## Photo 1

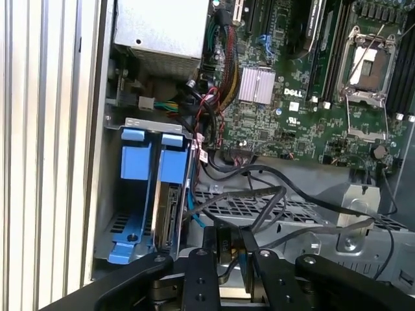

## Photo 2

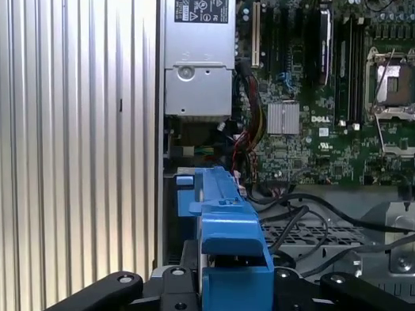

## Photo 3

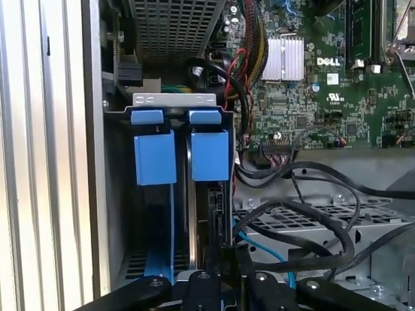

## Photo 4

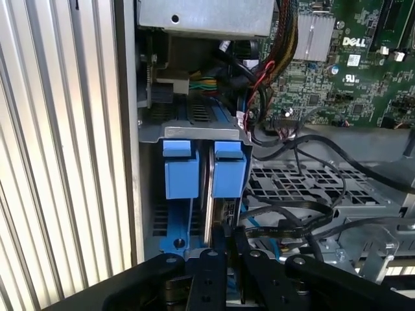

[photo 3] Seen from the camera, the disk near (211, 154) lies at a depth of 16.2 cm.
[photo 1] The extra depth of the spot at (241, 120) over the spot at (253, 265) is 24.7 cm.
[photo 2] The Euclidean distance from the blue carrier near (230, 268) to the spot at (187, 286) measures 1.6 cm.
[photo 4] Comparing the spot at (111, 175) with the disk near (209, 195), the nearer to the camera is the disk near (209, 195).
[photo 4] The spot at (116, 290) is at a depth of 7.9 cm.
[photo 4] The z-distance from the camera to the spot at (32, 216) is 32.6 cm.
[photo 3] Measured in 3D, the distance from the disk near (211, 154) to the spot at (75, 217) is 20.3 cm.
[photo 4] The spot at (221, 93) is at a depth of 22.9 cm.
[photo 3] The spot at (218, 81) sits 27.3 cm from the camera.
